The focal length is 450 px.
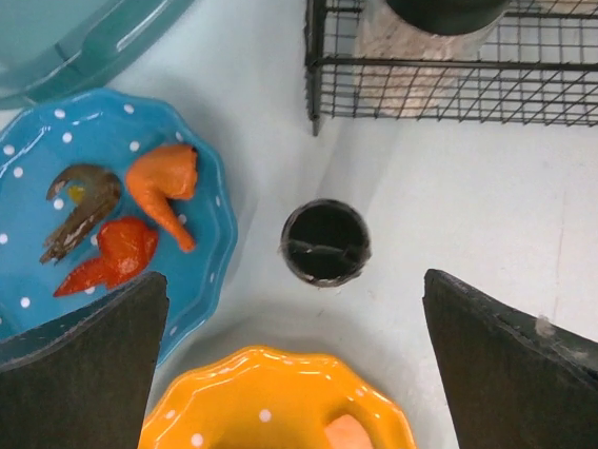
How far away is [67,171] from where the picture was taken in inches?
12.34

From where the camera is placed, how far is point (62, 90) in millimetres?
268

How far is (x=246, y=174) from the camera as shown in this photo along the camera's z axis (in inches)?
12.70

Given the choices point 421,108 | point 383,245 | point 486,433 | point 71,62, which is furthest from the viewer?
point 383,245

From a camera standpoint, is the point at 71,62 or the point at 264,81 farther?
the point at 264,81

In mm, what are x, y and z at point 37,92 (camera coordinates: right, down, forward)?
(-152, -77, 261)

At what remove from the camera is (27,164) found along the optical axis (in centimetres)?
32.2

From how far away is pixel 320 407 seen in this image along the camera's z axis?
0.29 m

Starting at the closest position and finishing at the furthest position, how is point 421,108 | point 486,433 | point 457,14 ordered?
point 486,433
point 457,14
point 421,108

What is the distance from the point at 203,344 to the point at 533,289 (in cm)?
22.6

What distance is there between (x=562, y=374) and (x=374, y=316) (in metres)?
0.24

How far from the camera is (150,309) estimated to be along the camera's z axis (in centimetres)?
13.1

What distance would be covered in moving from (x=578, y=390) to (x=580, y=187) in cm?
28.9

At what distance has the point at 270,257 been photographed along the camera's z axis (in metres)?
0.31

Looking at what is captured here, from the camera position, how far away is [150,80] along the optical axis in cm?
33.6

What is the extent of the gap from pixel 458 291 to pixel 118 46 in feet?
0.80

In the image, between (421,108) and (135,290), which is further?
(421,108)

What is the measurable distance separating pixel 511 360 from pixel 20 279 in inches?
12.80

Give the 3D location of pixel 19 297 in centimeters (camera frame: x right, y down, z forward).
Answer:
(-19.5, 5.1, 31.1)

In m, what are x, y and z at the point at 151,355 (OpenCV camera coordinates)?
(-0.043, 0.038, 0.131)

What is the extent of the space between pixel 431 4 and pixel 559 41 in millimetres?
192

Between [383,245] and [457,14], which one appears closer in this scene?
[457,14]

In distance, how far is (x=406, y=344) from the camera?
0.30 meters
